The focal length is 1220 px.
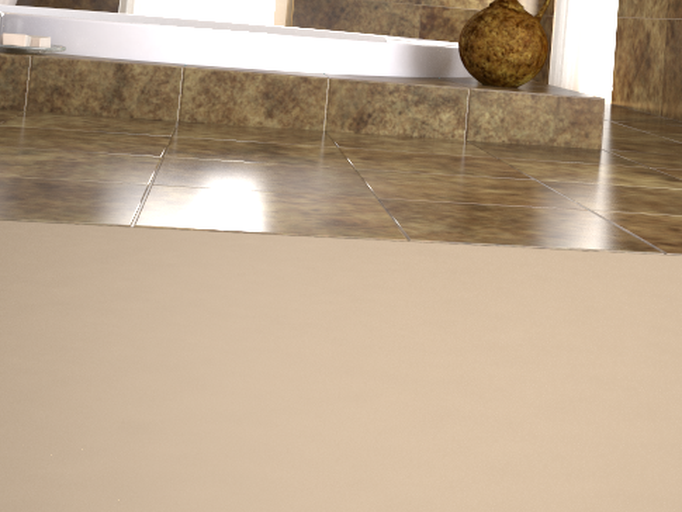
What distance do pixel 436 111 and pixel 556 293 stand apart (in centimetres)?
160

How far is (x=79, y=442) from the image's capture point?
81 centimetres

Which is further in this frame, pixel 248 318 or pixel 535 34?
pixel 535 34

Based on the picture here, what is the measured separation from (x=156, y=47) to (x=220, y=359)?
6.62 ft

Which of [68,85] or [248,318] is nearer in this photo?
[248,318]

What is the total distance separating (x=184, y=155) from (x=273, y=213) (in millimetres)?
581

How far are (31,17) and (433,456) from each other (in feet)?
7.79

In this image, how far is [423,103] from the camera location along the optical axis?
2862 millimetres

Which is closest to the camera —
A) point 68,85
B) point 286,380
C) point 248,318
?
point 286,380

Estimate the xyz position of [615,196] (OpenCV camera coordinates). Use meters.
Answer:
(0.47, -0.10, 2.09)

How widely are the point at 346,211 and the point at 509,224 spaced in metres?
0.23

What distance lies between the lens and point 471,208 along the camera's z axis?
6.02 feet

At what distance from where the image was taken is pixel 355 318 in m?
1.15

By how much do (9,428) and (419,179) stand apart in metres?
1.36

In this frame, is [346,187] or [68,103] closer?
[346,187]

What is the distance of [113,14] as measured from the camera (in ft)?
14.7

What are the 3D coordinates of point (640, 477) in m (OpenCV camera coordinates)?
(0.19, 0.13, 0.80)

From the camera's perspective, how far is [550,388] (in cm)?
98

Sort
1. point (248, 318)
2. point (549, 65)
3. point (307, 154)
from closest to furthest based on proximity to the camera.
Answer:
point (248, 318), point (307, 154), point (549, 65)

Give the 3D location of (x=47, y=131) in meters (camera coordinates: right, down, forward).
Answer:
(-0.57, -0.24, 2.41)

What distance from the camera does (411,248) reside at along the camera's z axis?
1.50m

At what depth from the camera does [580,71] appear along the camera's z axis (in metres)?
5.23

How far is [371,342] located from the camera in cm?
107
